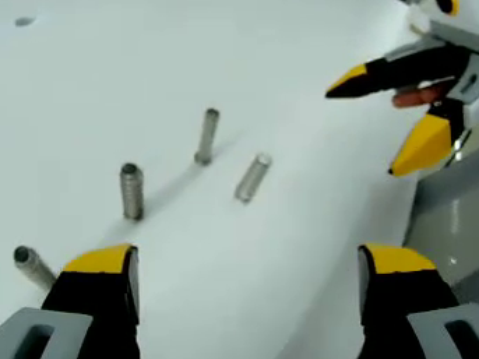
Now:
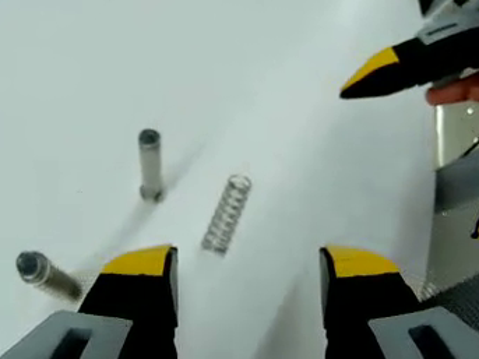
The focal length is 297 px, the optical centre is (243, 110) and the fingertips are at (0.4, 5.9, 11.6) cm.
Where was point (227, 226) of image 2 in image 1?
[251, 185]
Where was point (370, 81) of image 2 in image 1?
[346, 87]
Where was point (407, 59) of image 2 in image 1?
[373, 71]
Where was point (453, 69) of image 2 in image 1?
[411, 80]
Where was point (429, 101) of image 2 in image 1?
[395, 105]
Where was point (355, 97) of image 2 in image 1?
[335, 97]
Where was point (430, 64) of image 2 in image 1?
[393, 77]
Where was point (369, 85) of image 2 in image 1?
[345, 89]
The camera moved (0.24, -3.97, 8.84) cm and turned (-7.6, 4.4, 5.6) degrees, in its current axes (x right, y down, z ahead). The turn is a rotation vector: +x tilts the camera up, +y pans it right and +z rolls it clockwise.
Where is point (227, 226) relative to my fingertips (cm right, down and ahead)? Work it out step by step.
In image 1: (251, 185)
Lens distortion: small
Without the rotation = (251, 185) rotated by (7.6, -4.4, -5.6) degrees = (233, 144)
Disparity in y = 144 - 226 = -82 px
Pixels from centre = 144 - 110 = 34 px
Depth = (focal length × move down - pixels from centre × move ahead) / disparity = (297 × (-3.97) - 34 × 8.84) / (-82) = (-1179.09 - 300.56) / (-82) = -1479.65 / (-82) = 18.0 cm
Right of the camera ≈ -1.0 cm
Down from the camera ≈ 7.4 cm
From the fingertips = (right, down, depth) - fingertips = (-1.0, 7.4, 18.0) - (0.4, 5.9, 11.6) = (-1.4, 1.5, 6.4) cm
If I closed now, would that point be between the fingertips? no
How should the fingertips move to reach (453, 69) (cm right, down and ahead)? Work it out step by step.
In image 1: (411, 80)
Lens distortion: too large to triangulate
Depth ≈ 16.2 cm
Right of the camera ≈ 14.1 cm
Down from the camera ≈ -2.8 cm
From the fingertips = (right, down, depth) - fingertips = (14.1, -2.8, 16.2) - (0.4, 5.9, 11.6) = (13.7, -8.7, 4.6) cm
If I closed now, would that point be between the fingertips? no
